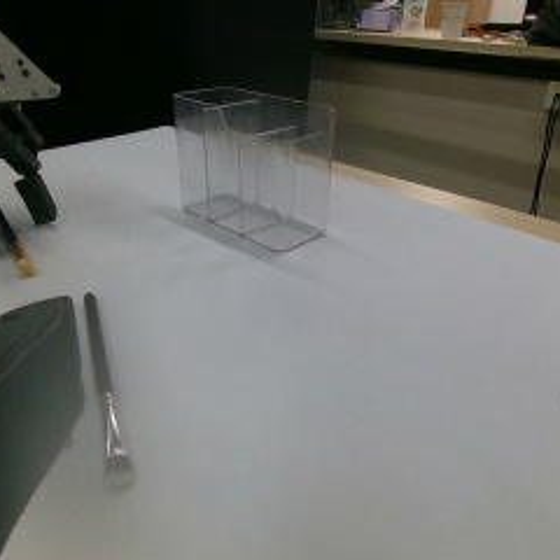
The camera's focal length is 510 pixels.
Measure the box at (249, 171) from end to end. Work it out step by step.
Physical size ≈ 12.4 cm
Endpoints: (245, 237), (255, 92)
Apparent size = √((255 - 245)² + (237 - 92)²) = 145 px
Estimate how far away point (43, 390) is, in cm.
7.7
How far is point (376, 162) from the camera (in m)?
1.752
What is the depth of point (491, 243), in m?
0.408
